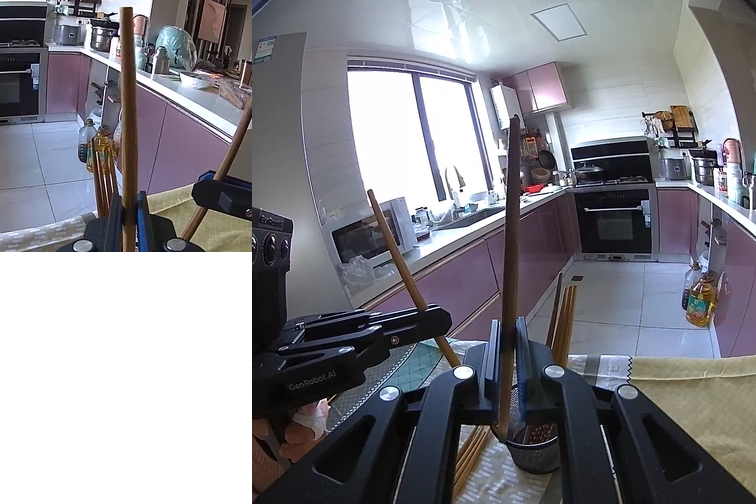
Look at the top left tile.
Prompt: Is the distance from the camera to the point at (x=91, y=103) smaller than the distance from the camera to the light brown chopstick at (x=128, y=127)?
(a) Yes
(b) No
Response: b

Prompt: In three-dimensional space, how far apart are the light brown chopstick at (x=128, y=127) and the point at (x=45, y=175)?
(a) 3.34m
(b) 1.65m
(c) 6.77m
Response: b

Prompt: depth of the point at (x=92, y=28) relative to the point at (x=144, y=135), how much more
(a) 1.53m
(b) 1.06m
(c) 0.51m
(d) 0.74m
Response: d

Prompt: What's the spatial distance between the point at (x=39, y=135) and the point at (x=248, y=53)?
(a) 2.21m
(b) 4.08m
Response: b

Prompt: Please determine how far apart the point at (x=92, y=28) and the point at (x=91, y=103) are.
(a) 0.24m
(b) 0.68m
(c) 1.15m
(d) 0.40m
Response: b

